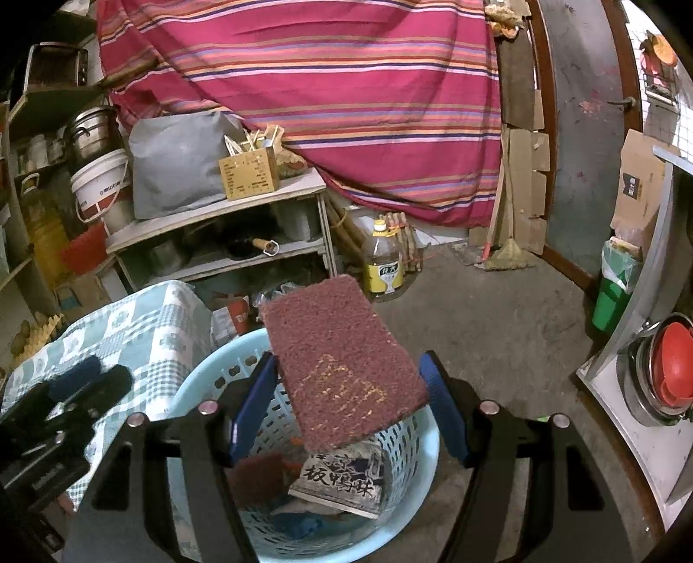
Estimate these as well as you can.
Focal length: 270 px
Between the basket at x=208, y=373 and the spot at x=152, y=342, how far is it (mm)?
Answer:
158 mm
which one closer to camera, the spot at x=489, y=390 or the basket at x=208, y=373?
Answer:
the basket at x=208, y=373
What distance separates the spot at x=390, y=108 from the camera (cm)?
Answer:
89.7 cm
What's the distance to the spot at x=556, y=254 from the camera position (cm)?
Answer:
109.9 cm
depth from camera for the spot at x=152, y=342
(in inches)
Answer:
12.4 in
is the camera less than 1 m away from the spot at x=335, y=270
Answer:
yes
